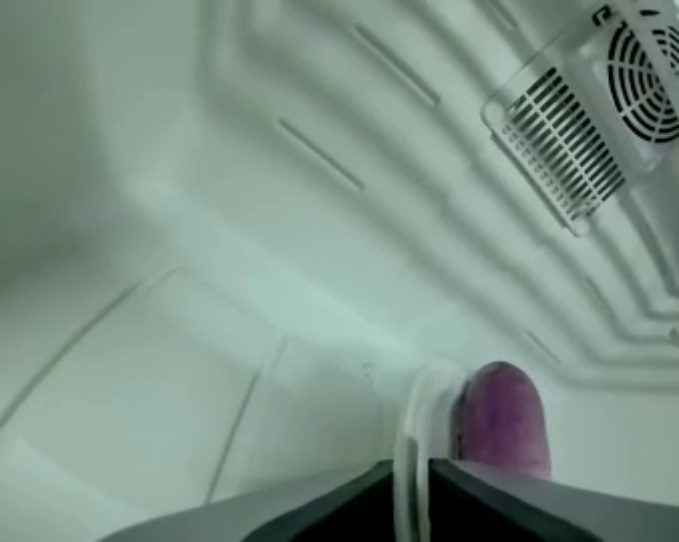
Checking the round fan grille at pixel <621, 95> against the point at <521, 364>, the farther from the camera turns out to be the point at <521, 364>.
The depth of the point at <525, 137> is 5.6 inches.
The point at <356, 167> appears at a camera distance of 6.4 inches.
